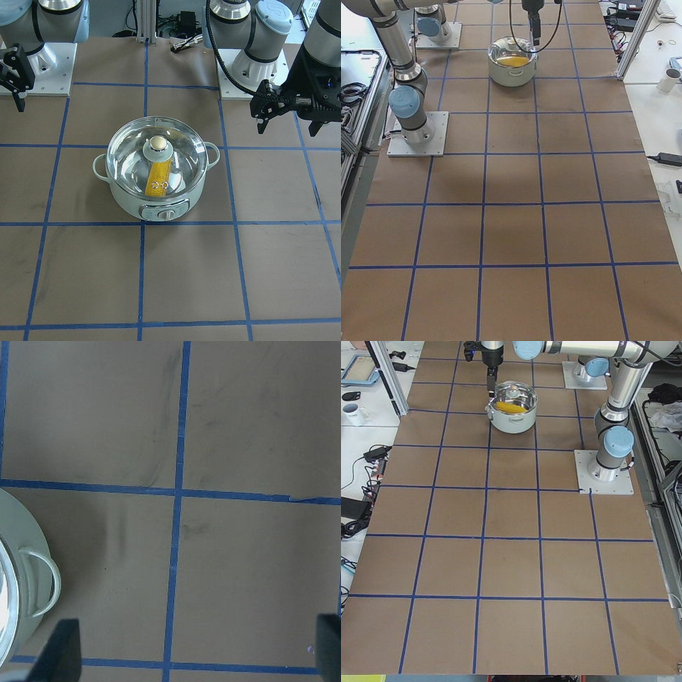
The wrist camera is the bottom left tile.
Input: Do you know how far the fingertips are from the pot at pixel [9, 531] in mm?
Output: From the fingertips, the distance to the pot at pixel [9, 531] comes to 313 millimeters.
